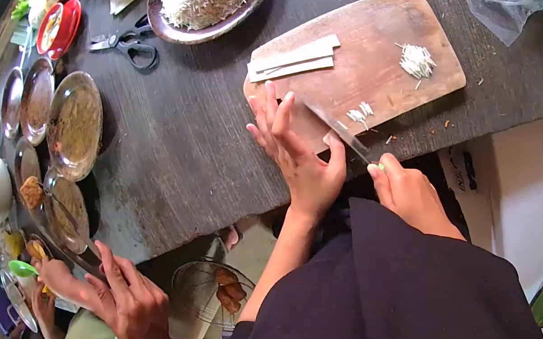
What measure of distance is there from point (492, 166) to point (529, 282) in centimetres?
30.8

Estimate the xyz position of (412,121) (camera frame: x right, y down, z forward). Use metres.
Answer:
(0.177, -0.068, 0.322)

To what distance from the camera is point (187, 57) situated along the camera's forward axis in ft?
1.207

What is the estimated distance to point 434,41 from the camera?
283mm

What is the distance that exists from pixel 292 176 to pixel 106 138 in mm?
341

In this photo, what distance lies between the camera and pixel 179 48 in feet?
1.205

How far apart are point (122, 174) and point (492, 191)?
699 mm

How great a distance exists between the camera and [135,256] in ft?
1.513

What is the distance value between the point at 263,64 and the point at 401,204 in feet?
0.778

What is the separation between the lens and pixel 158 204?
425 millimetres

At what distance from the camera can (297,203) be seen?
1.092 feet

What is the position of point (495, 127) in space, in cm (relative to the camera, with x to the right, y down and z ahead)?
(30.8, -7.6, 29.6)

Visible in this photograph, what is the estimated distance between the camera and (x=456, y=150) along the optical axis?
0.559 metres

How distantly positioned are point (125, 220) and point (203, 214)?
17.0 centimetres

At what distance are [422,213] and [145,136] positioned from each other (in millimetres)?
402

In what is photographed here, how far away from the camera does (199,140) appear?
38.8cm

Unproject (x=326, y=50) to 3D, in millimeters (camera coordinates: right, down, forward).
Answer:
(59, -148, 313)

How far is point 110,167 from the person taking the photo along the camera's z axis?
43.6 cm
